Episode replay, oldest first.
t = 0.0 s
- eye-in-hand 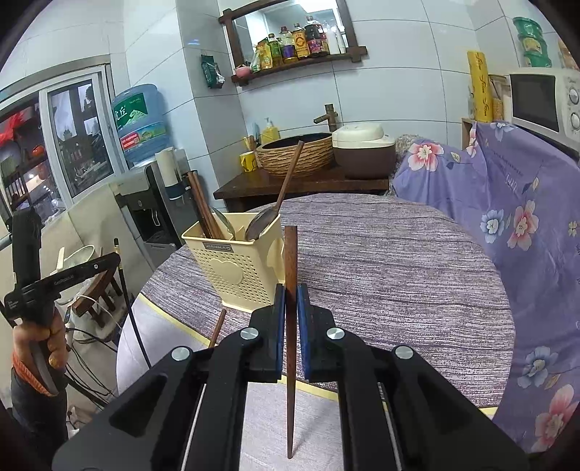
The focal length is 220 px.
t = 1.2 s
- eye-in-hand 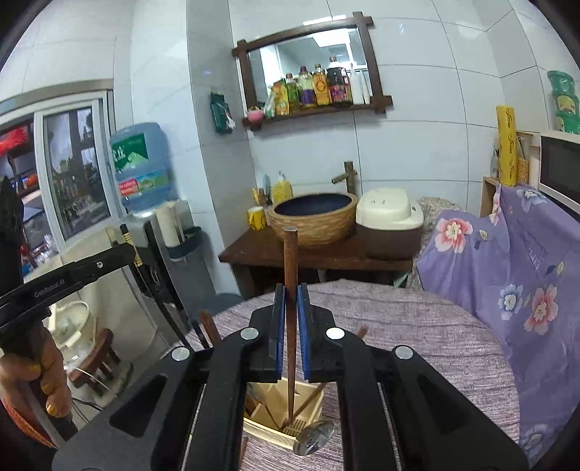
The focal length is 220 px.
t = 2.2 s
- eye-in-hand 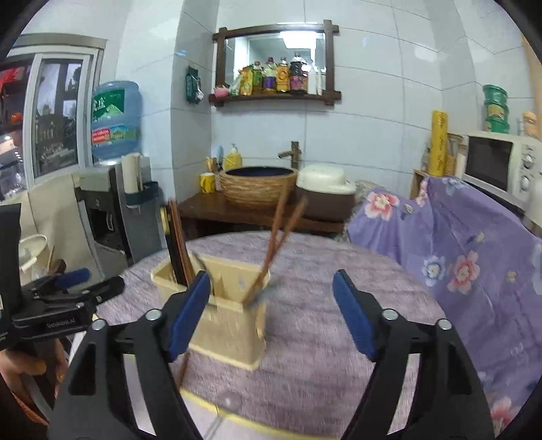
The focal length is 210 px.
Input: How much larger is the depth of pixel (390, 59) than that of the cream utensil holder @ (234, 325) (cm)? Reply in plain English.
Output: Pixel (390, 59) sits deeper in the scene than the cream utensil holder @ (234, 325), by 60.3cm.
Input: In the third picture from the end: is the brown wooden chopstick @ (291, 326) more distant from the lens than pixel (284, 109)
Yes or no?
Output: No
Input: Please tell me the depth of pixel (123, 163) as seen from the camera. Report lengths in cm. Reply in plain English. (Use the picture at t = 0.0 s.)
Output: The estimated depth of pixel (123, 163) from the camera is 98.5cm.
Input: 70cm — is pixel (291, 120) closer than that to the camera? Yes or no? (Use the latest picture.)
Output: No
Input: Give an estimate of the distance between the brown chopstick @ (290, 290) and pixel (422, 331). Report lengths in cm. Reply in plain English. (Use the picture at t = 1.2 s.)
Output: From the brown chopstick @ (290, 290) to pixel (422, 331) it is 44.1cm.
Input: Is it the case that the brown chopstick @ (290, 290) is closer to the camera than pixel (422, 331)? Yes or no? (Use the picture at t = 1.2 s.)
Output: Yes
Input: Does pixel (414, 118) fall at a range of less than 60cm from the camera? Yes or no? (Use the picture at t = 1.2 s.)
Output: No
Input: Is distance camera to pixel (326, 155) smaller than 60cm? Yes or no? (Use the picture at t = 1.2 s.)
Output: No
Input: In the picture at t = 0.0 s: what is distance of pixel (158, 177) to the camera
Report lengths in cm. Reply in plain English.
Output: The depth of pixel (158, 177) is 87.2cm.
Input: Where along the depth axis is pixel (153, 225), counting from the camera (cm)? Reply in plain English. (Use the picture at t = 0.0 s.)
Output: Relative to the camera, pixel (153, 225) sits at a depth of 103.9cm.
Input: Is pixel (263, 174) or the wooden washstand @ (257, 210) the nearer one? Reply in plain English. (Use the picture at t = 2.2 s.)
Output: Of the wooden washstand @ (257, 210) and pixel (263, 174), the one nearer the lens is the wooden washstand @ (257, 210).
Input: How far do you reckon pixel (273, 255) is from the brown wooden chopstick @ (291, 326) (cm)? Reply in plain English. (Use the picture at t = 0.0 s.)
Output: The brown wooden chopstick @ (291, 326) lies at a distance from pixel (273, 255) of about 17.0cm.
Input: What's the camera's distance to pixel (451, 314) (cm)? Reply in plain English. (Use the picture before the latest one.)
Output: The distance between the camera and pixel (451, 314) comes out to 40.0cm.
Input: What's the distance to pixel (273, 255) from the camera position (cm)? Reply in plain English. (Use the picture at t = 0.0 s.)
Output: The camera sees pixel (273, 255) at a depth of 28.7cm.
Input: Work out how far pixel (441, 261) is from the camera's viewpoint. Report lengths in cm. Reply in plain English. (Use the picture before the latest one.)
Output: Along the camera's viewing axis, pixel (441, 261) is 60.1cm out.
